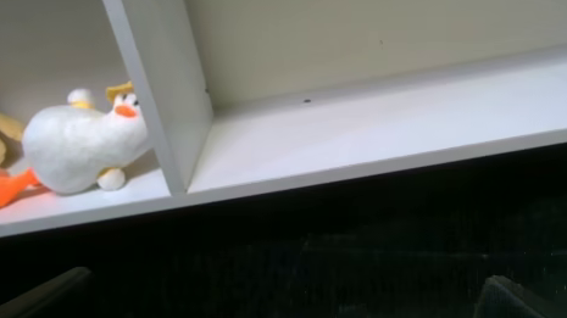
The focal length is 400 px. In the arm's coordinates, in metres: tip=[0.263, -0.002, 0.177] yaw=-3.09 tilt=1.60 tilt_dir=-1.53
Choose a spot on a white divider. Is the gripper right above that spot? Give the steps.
White divider: pixel (150, 55)
Where the gripper would land: below the image
Gap right in the image: about -0.102 m
Gap up in the image: about 0.218 m
Image right, in the arm's axes = (cos(yaw), sin(yaw)) = (cos(-3.09), sin(-3.09)) = (-0.999, -0.052)
Image up, in the arm's axes = (-sin(yaw), cos(yaw)) = (0.052, -0.999)
Move = gap right * image right + gap up * image up = -0.102 * (-0.999, -0.052) + 0.218 * (0.052, -0.999) = (0.113, -0.212) m
New position = tip + move = (0.263, -0.002) + (0.113, -0.212) = (0.376, -0.214) m
Distance to move = sqrt(0.113^2 + (-0.212)^2) = 0.240 m
Lined up (within 0.02 m)? 0.240 >= 0.02, so no
